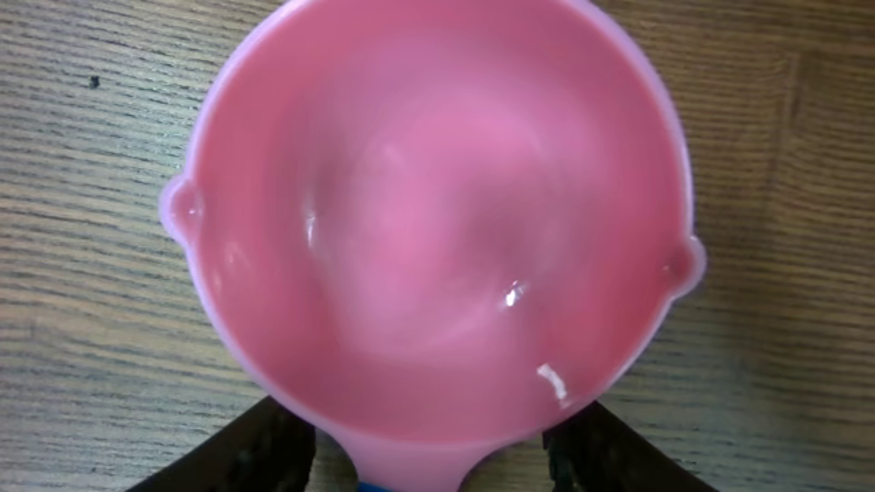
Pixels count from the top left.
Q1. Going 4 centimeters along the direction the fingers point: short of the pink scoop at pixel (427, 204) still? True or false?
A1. False

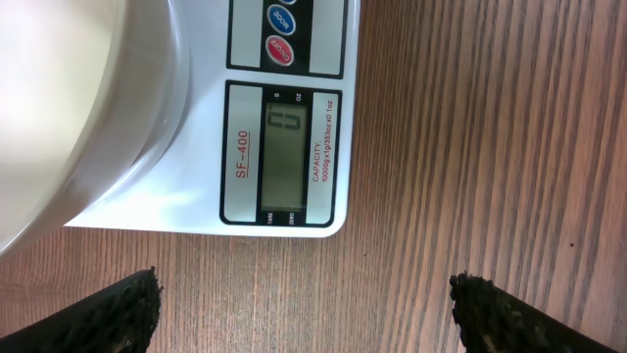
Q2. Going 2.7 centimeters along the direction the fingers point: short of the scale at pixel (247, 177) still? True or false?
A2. True

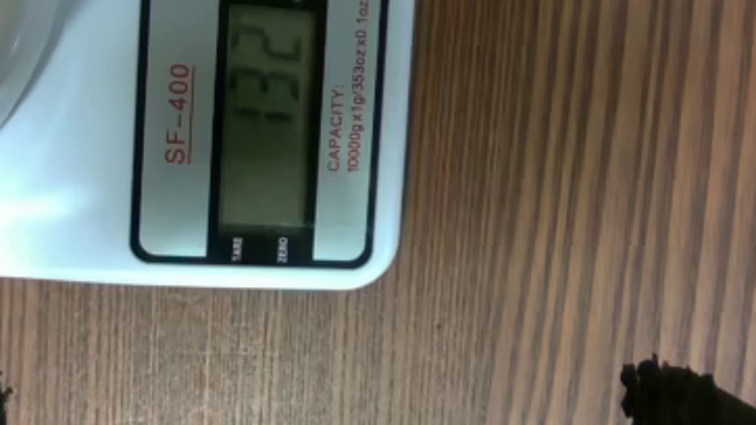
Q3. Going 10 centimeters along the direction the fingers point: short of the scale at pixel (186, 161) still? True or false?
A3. False

